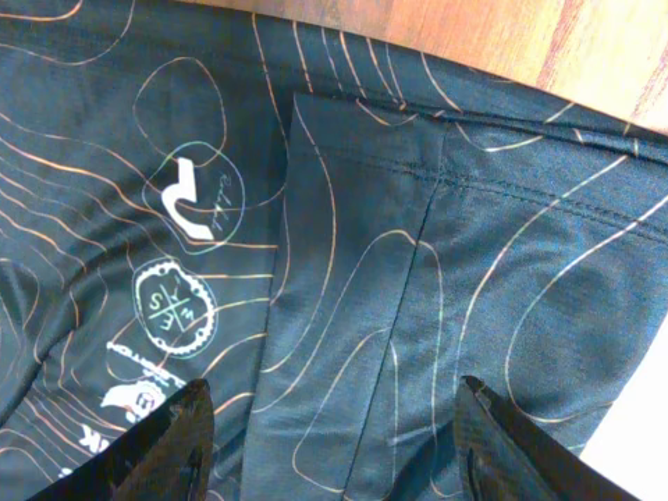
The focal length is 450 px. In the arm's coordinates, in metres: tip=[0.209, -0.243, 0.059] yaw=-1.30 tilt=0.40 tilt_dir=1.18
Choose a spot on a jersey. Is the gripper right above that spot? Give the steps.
Jersey: at (448, 265)
Spot straight below the gripper: (394, 312)
Offset right in the picture ≈ 0.018 m
Offset up in the picture ≈ 0.019 m
Picture right, in the arm's axes = (cos(yaw), sin(yaw)) = (cos(-1.30), sin(-1.30)) = (0.267, -0.964)
Picture up, in the arm's axes = (-sin(yaw), cos(yaw)) = (0.964, 0.267)
Move = offset right × picture right + offset up × picture up = 0.018 × (0.267, -0.964) + 0.019 × (0.964, 0.267) = (0.023, -0.012) m
New position = tip + move = (0.209, -0.243) + (0.023, -0.012) = (0.232, -0.255) m
Distance to move = √(0.023² + (-0.012)²) = 0.026 m
Lined up (within 0.02 m)? 0.026 ≥ 0.02, so no
